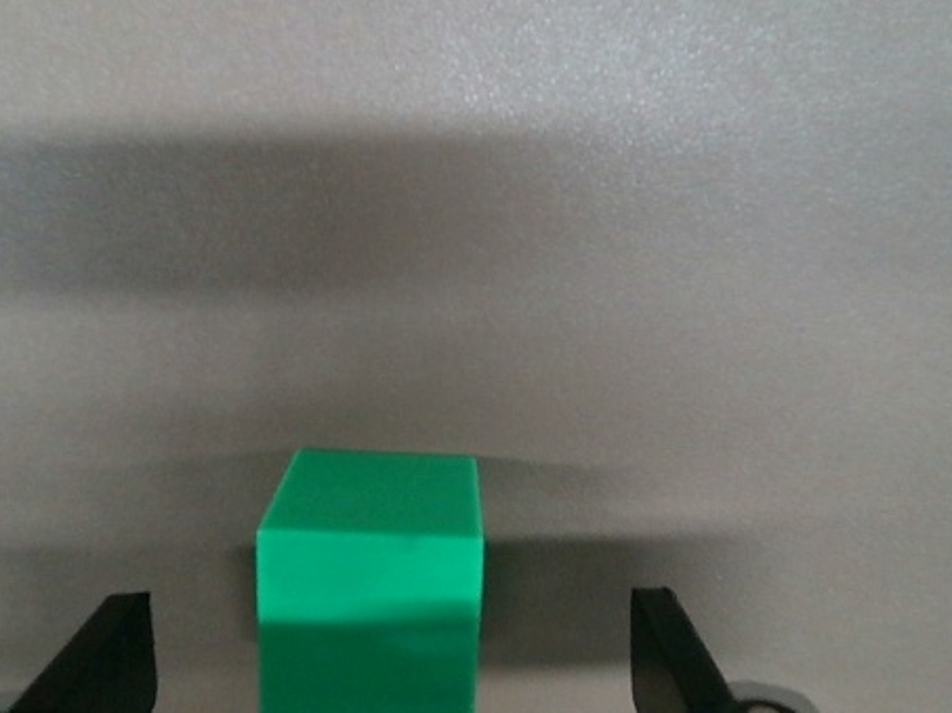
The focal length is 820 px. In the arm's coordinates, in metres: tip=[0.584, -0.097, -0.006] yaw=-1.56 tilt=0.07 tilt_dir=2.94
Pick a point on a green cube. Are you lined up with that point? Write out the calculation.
Green cube: at (373, 589)
Going straight down, the gripper lands at: (393, 604)
Gap right in the image ≈ 0.000 m
Gap up in the image ≈ 0.023 m
Image right, in the arm's axes = (cos(yaw), sin(yaw)) = (cos(-1.56), sin(-1.56)) = (0.011, -1.000)
Image up, in the arm's axes = (-sin(yaw), cos(yaw)) = (1.000, 0.011)
Move = gap right × image right + gap up × image up = 0.000 × (0.011, -1.000) + 0.023 × (1.000, 0.011) = (0.023, 0.000) m
Target = tip + move = (0.584, -0.097) + (0.023, 0.000) = (0.607, -0.097) m
Distance to move = √(0.023² + 0.000²) = 0.023 m
Lined up (within 0.02 m)? 0.023 ≥ 0.02, so no
